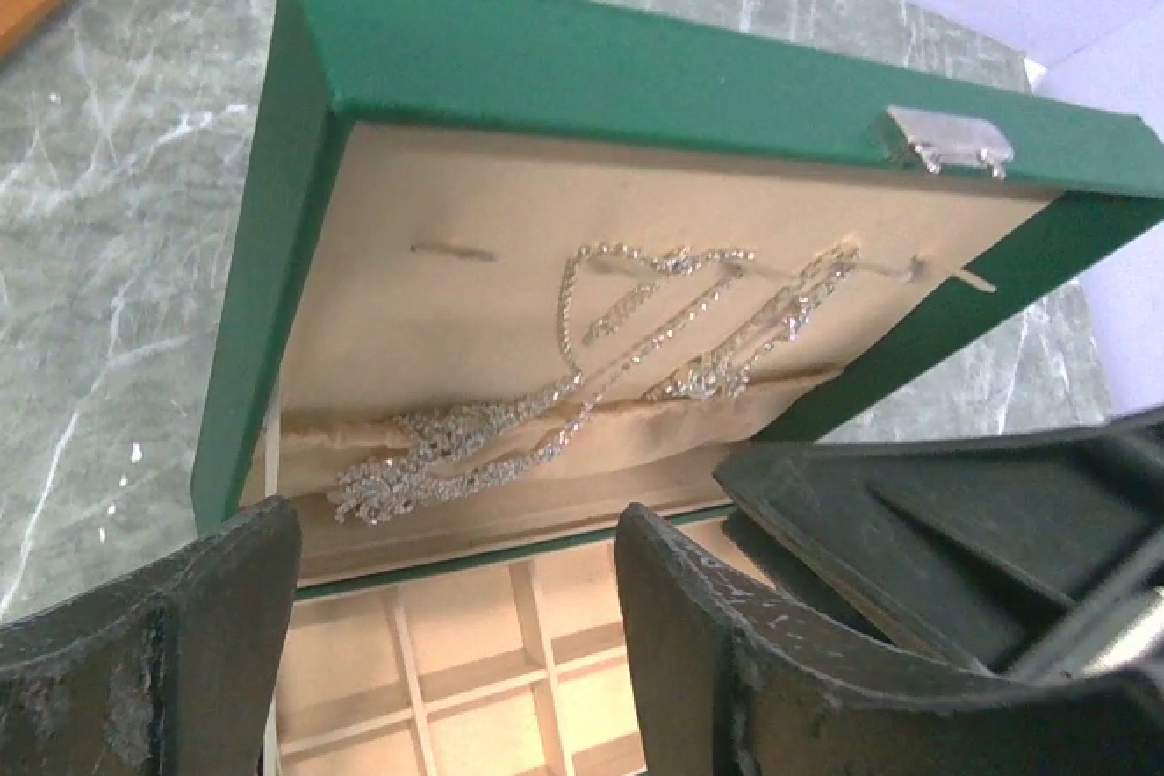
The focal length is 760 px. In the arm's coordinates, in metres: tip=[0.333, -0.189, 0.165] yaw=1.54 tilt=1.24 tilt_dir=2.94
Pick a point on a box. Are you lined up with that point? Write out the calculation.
Box: pixel (785, 157)
Where the gripper would land if lowered vertically: (318, 568)
Offset right in the picture ~ 0.026 m
Offset up in the picture ~ 0.049 m
Picture right, in the arm's axes = (cos(yaw), sin(yaw)) = (cos(1.54), sin(1.54)) = (0.031, 1.000)
Picture up, in the arm's axes = (-sin(yaw), cos(yaw)) = (-1.000, 0.031)
Move = offset right * picture right + offset up * picture up = 0.026 * (0.031, 1.000) + 0.049 * (-1.000, 0.031) = (-0.048, 0.028) m
Goal = tip + move = (0.333, -0.189) + (-0.048, 0.028) = (0.285, -0.161) m
Length of the move = sqrt((-0.048)**2 + 0.028**2) = 0.056 m
Lined up (within 0.02 m)? 0.056 >= 0.02, so no
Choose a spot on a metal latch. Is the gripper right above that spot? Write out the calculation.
Metal latch: pixel (934, 139)
Where the gripper would land if lowered vertically: (318, 568)
Offset right in the picture ~ 0.057 m
Offset up in the picture ~ 0.060 m
Picture right, in the arm's axes = (cos(yaw), sin(yaw)) = (cos(1.54), sin(1.54)) = (0.031, 1.000)
Picture up, in the arm's axes = (-sin(yaw), cos(yaw)) = (-1.000, 0.031)
Move = offset right * picture right + offset up * picture up = 0.057 * (0.031, 1.000) + 0.060 * (-1.000, 0.031) = (-0.058, 0.059) m
Goal = tip + move = (0.333, -0.189) + (-0.058, 0.059) = (0.275, -0.130) m
Length of the move = sqrt((-0.058)**2 + 0.059**2) = 0.083 m
Lined up (within 0.02 m)? 0.083 >= 0.02, so no
